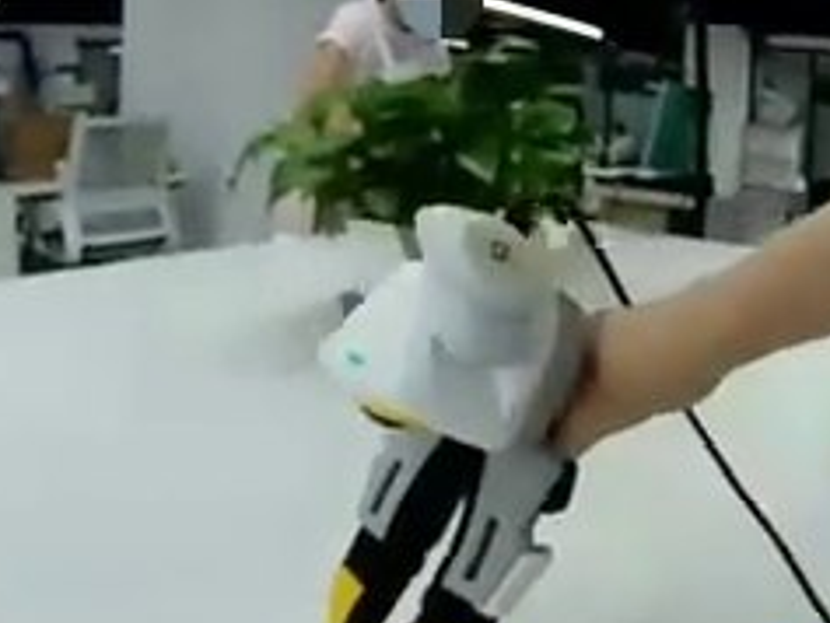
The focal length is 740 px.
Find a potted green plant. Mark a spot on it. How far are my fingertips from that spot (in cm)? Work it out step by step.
Where the fingertips would meet: at (339, 563), depth ≈ 12.4 cm
Potted green plant: at (481, 134), depth ≈ 70.7 cm
Forward = object depth − fingertip depth = 70.7 − 12.4 = 58.3 cm
Right of the fingertips ≈ 12.7 cm
Down from the fingertips ≈ -18.9 cm
Straight-line distance = √(forward² + right² + down²) = √(58.3² + 12.7² + (-18.9)²) = 62.6 cm
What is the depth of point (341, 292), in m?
1.022
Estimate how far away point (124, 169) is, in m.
2.478
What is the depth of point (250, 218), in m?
2.542
